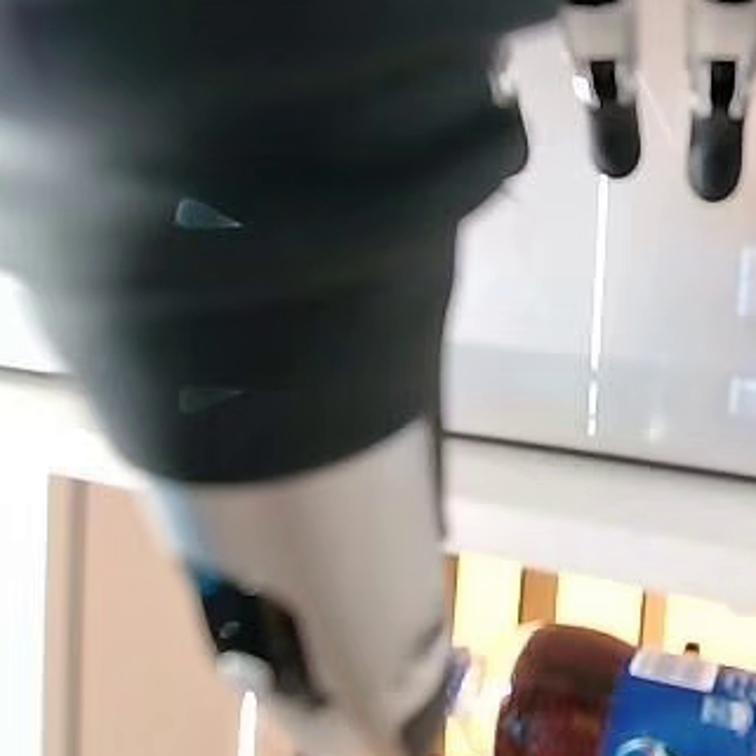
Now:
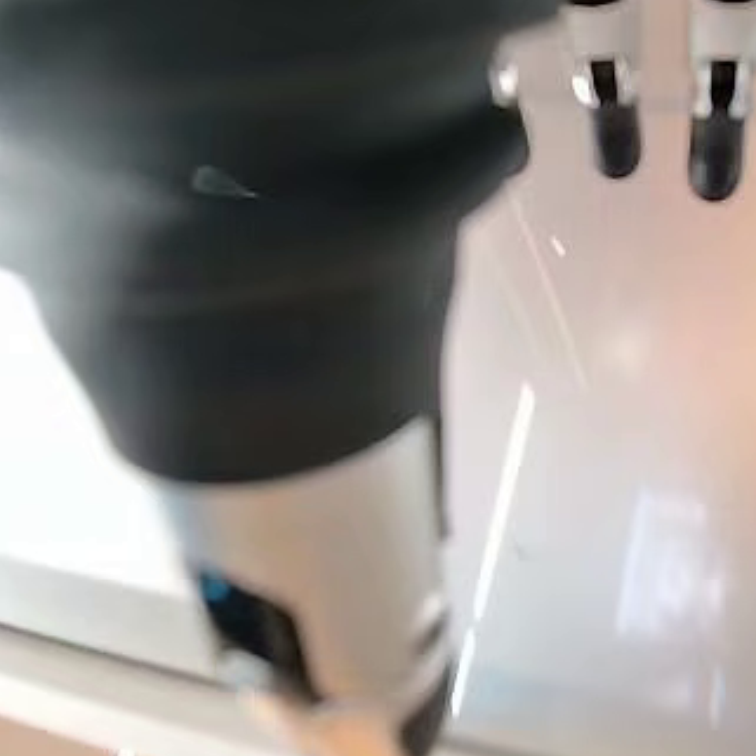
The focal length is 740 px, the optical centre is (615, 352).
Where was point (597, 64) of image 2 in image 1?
on the gripper
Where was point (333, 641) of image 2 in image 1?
on the gripper
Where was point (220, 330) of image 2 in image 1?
on the gripper
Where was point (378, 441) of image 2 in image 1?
on the gripper
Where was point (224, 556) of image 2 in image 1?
on the gripper
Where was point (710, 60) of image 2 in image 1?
on the gripper
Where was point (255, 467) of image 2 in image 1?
on the gripper
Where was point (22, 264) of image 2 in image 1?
on the gripper
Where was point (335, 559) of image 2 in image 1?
on the gripper
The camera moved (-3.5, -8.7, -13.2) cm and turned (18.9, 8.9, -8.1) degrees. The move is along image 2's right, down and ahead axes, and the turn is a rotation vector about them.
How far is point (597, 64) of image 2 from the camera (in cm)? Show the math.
Match in image 1: it moves with the camera, so can't triangulate
Depth by eye ~ 16.1 cm
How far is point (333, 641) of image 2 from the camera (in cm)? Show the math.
Match in image 1: it moves with the camera, so can't triangulate
Depth by eye ~ 8.1 cm
